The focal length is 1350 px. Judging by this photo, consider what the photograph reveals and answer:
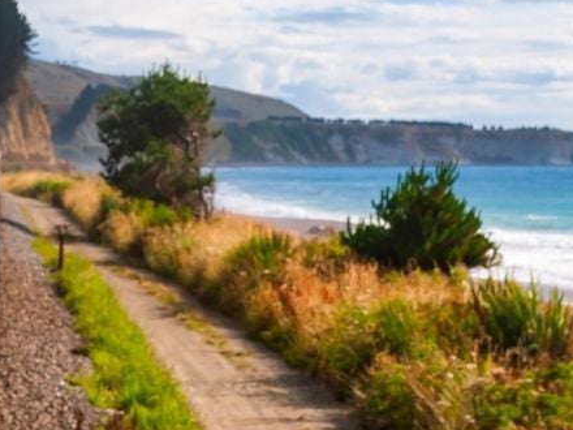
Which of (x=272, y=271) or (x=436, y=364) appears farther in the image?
(x=272, y=271)

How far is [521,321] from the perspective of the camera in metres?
11.7

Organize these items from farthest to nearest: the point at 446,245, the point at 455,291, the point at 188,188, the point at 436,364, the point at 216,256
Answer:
1. the point at 188,188
2. the point at 216,256
3. the point at 446,245
4. the point at 455,291
5. the point at 436,364

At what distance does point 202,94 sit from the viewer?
34.7 m

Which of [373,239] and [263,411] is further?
[373,239]

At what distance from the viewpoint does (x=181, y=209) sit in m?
30.6

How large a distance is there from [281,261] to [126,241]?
998 centimetres

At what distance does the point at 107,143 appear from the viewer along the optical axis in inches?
1386

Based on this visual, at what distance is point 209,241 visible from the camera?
22.1 meters

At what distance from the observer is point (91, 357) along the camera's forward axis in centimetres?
1293

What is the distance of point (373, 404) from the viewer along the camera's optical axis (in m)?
11.1

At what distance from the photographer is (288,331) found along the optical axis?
1473cm

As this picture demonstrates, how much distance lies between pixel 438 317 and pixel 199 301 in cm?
731

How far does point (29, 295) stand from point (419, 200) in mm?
5119

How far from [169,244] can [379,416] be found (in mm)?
13149

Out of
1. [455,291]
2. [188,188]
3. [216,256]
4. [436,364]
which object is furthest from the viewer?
[188,188]

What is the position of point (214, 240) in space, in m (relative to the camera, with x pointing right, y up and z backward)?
(-1.14, -0.41, -22.14)

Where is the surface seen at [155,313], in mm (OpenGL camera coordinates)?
(-1676, -1273, -17987)

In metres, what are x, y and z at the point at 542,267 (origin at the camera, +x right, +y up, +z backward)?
(6.73, -1.40, -35.28)

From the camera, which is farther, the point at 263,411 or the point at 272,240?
the point at 272,240

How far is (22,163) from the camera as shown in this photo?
256 feet

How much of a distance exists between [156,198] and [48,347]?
63.6ft

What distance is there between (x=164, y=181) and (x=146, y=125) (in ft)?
8.62
